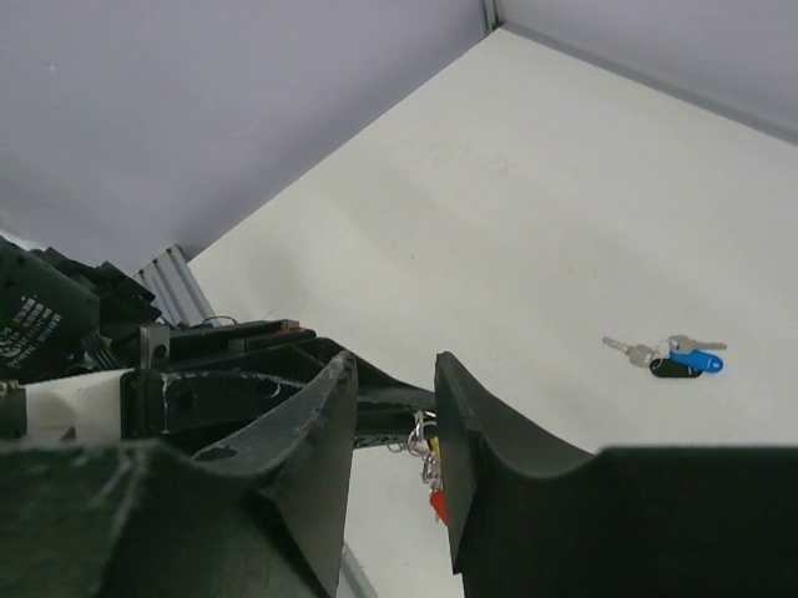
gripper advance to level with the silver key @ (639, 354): 20.3 cm
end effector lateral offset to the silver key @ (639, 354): Right by 25.4 cm
